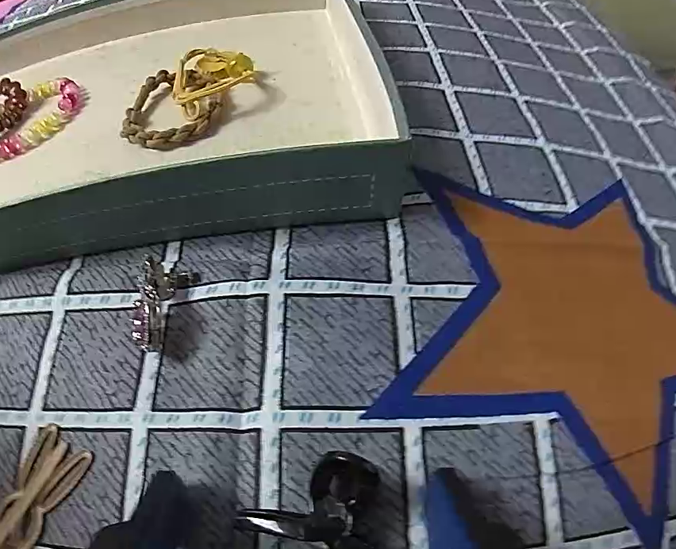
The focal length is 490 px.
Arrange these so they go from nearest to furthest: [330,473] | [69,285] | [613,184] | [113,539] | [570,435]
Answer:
[113,539] → [330,473] → [570,435] → [69,285] → [613,184]

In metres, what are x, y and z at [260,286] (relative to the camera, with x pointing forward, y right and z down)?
(0.155, -0.025, 0.003)

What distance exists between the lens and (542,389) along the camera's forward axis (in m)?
0.136

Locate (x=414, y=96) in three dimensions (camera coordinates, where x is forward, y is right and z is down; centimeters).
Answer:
(22.7, 3.8, -8.8)

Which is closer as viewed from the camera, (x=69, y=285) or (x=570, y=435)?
(x=570, y=435)

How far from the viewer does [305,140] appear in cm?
20.1

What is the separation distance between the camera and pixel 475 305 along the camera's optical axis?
153 millimetres

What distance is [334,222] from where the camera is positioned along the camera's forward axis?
17.4 centimetres

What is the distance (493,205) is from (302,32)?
168mm

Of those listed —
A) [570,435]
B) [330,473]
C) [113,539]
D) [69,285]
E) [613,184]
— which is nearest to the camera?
[113,539]

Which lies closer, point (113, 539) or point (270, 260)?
point (113, 539)

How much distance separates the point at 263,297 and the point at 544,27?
309 millimetres

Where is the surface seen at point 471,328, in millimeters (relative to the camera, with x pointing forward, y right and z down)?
(148, 42, 16)

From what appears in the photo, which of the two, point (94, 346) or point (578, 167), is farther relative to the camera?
point (578, 167)

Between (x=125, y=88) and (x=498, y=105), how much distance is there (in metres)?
0.193

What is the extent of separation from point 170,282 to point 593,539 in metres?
0.152

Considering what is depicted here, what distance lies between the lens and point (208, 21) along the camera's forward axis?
0.938 feet

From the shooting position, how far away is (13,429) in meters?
0.124

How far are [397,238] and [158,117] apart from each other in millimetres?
128

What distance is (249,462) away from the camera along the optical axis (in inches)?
4.77

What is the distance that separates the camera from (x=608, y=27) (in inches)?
12.59

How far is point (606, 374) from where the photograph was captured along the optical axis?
139mm

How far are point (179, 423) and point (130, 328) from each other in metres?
0.038
